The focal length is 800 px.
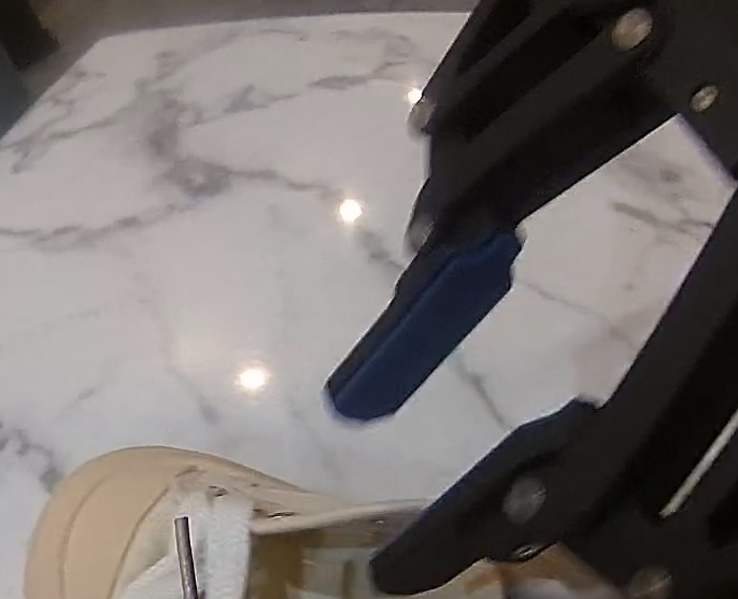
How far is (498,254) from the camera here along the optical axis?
0.157m

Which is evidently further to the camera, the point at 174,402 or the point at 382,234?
the point at 382,234

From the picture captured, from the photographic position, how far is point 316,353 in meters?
0.361

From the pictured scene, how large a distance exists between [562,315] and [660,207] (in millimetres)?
91

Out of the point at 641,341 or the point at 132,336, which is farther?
the point at 132,336

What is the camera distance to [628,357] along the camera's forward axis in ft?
1.067

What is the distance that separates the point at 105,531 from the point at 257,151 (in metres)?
0.300

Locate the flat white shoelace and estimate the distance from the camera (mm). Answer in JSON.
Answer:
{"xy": [218, 556], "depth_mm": 203}

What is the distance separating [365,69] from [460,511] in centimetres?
43.3

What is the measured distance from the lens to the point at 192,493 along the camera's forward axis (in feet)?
0.777

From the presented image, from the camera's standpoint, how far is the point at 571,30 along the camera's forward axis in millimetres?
146

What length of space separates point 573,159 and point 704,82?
1.40 inches

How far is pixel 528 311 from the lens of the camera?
1.158ft

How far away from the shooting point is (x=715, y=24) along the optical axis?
0.117 m

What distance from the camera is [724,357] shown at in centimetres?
10.5

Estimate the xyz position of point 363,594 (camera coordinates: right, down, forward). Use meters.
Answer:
(0.000, 0.082, 0.217)

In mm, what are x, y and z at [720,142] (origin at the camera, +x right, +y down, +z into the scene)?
(54, -25, 112)

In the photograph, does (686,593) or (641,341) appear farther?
(641,341)
